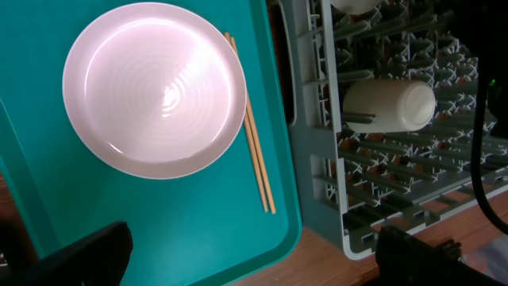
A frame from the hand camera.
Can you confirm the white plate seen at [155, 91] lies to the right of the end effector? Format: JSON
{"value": false}
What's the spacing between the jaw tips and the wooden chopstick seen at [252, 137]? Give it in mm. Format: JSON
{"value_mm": 248}
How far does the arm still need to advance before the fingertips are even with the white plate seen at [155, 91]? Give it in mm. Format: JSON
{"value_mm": 214}
